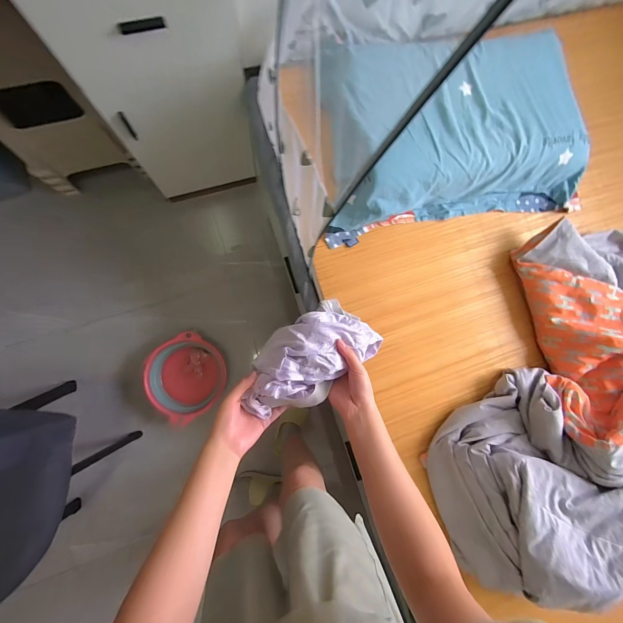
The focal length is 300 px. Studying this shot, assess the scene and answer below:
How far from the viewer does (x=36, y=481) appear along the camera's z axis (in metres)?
0.605

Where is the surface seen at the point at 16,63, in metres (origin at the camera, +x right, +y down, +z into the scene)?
(-0.698, -0.587, 0.700)

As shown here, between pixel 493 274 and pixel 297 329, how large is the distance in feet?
2.022

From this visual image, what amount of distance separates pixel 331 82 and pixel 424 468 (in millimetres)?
924

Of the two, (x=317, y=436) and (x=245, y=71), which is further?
(x=317, y=436)

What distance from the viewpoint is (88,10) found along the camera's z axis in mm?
483

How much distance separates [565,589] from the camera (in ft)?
1.728

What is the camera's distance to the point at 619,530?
22.15 inches

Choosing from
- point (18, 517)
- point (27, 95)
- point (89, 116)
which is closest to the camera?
point (18, 517)

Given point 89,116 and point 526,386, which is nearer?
point 526,386

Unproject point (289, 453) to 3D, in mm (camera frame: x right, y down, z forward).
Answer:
(-79, 507, 1057)

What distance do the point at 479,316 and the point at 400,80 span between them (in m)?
0.586

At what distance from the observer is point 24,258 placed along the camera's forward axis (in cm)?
123.9

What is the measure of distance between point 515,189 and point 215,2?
2.631 ft

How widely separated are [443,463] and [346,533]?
10.85 inches

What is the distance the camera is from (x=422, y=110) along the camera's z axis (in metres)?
0.677

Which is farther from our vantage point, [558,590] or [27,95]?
[27,95]

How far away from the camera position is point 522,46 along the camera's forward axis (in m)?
0.729

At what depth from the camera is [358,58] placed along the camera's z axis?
0.697 m

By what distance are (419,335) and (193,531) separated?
60.9cm

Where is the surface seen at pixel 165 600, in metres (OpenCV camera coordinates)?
(-0.145, 0.287, 0.293)

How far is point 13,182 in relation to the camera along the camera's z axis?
101.5 cm

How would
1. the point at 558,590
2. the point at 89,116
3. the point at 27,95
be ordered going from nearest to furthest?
the point at 558,590, the point at 27,95, the point at 89,116
